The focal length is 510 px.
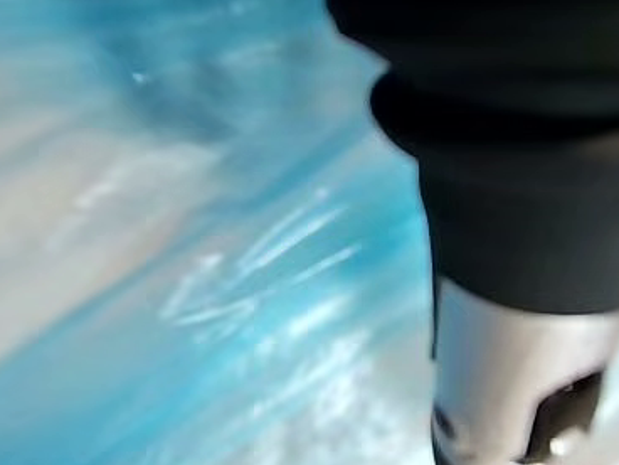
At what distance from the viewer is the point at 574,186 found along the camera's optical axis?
0.071 m

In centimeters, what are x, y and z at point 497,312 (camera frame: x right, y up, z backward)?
(3.3, -1.4, -9.2)

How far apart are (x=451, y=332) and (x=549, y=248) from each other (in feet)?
0.099

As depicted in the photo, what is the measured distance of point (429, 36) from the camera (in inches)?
2.53

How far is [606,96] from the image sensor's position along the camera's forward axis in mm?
64

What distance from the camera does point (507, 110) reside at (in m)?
0.068

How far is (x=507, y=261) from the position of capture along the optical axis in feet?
0.278

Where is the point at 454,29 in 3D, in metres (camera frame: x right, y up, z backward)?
(0.018, 0.025, -0.062)

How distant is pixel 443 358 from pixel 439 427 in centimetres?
2.4

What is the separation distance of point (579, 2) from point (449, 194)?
1.29 inches

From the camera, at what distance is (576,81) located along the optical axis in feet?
0.205

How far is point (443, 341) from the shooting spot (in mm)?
108

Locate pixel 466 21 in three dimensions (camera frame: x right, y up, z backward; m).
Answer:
(0.019, 0.025, -0.061)

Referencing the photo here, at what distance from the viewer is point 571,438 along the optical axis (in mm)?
113

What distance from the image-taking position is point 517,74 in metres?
0.063
